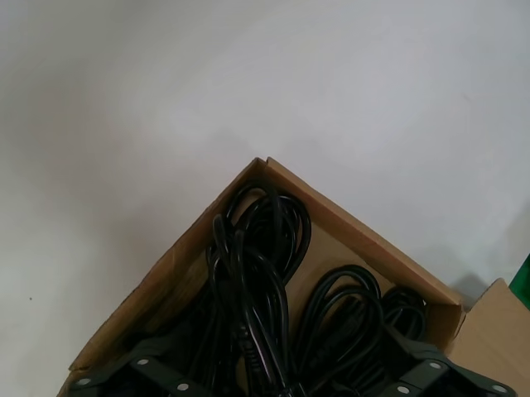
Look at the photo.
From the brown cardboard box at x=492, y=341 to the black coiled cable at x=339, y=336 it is 11.6cm.
